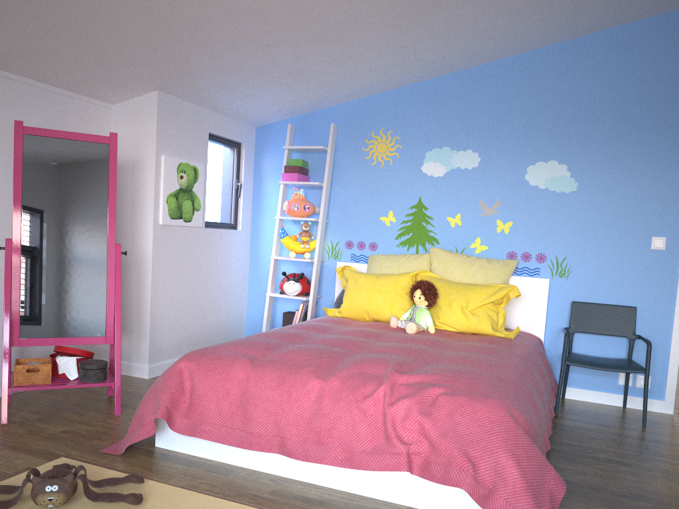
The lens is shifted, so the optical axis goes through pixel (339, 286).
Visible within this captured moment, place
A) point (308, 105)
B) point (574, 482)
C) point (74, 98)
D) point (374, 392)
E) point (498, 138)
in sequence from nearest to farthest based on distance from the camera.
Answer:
point (374, 392)
point (574, 482)
point (74, 98)
point (498, 138)
point (308, 105)

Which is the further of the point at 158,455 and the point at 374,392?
the point at 158,455

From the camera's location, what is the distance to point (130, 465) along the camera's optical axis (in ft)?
8.04

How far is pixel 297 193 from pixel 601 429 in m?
2.61

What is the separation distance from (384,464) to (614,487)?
1.13 m

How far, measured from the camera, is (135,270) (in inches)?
151

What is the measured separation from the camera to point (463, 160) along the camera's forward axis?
13.7 feet

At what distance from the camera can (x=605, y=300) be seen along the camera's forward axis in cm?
389

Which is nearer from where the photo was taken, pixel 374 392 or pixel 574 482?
pixel 374 392

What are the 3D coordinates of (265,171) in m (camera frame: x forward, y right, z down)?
(4.79, -0.60, -0.94)

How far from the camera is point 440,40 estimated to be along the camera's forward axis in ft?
11.7

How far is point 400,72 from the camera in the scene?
4021 millimetres

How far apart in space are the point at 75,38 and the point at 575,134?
3043 mm

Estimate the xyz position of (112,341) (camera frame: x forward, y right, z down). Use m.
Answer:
(3.17, -1.22, 0.30)

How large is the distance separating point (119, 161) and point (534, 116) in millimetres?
2784

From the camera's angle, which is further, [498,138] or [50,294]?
[498,138]

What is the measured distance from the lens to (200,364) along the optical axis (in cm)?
261

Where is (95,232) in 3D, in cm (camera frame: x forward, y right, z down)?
(313, -130, -29)

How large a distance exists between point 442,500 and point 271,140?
3.37 m

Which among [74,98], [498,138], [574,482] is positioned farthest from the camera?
[498,138]

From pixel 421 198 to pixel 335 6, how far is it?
66.7 inches

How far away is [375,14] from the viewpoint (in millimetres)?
3084

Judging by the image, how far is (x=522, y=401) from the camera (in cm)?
243
